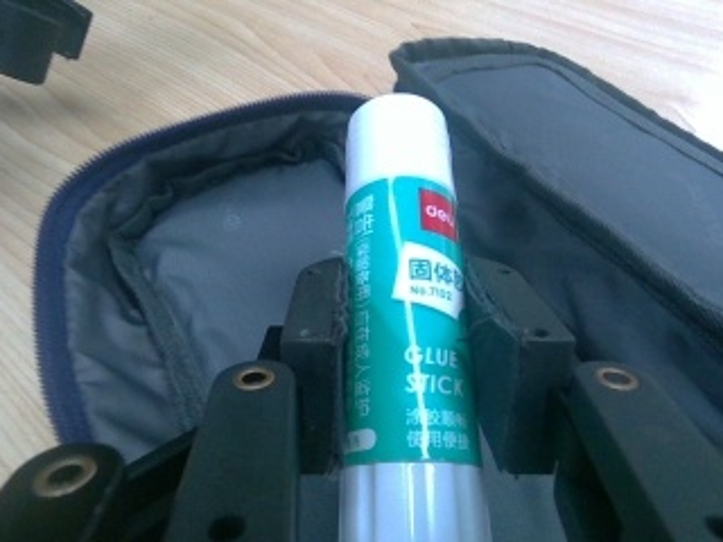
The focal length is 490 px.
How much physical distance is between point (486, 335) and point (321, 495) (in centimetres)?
6.5

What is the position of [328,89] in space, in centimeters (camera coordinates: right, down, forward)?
(-1.7, -9.2, 24.9)

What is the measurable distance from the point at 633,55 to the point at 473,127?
5.87 inches

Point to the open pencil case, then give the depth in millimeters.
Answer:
[224,260], 173 millimeters

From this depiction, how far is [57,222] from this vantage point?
0.149 meters

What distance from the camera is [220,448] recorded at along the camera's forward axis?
2.17 inches

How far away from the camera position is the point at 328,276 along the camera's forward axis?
0.088 m

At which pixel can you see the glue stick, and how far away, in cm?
(410,328), 8.1 cm

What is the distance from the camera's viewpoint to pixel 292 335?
72mm

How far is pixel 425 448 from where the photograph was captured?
71 millimetres

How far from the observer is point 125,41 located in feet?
0.943

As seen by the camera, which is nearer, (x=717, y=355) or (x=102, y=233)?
(x=717, y=355)

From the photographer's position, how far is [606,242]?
136 mm

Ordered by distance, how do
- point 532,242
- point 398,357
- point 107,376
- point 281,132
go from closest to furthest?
point 398,357 < point 107,376 < point 532,242 < point 281,132

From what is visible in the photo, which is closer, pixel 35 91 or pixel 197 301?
pixel 197 301

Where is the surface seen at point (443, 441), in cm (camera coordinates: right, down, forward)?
(1.2, 2.5, 7.3)

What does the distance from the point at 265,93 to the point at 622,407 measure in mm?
233

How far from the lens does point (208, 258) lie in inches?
6.81

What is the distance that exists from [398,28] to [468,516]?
27.2 centimetres
